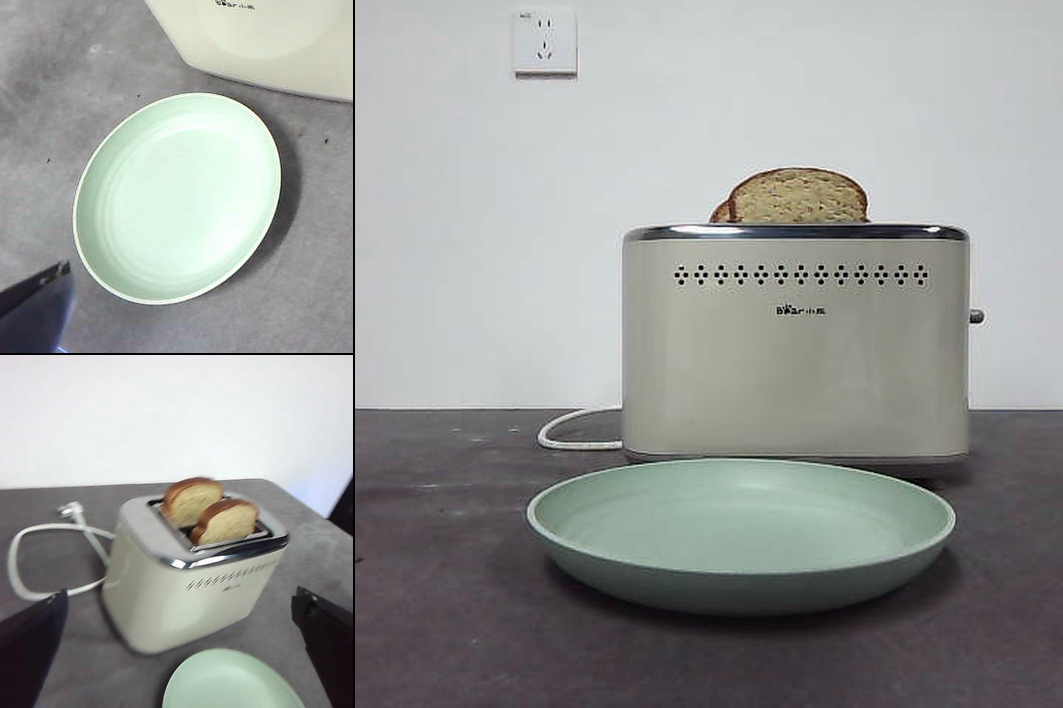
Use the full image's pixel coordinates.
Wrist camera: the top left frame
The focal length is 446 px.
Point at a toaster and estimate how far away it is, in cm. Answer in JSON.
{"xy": [303, 20], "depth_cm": 30.5}
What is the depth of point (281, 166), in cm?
39.7
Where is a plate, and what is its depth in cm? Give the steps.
Location: (177, 197)
Edge pixels: (95, 280), (258, 117)
Apparent span = sqrt((258 - 95)^2 + (280 - 117)^2) = 231 px
Physical span: about 20.0 cm
Depth = focal length * physical span / apparent span = 446 * 20.0 / 231 = 38.6 cm
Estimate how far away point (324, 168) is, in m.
0.383
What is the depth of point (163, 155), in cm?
43.7
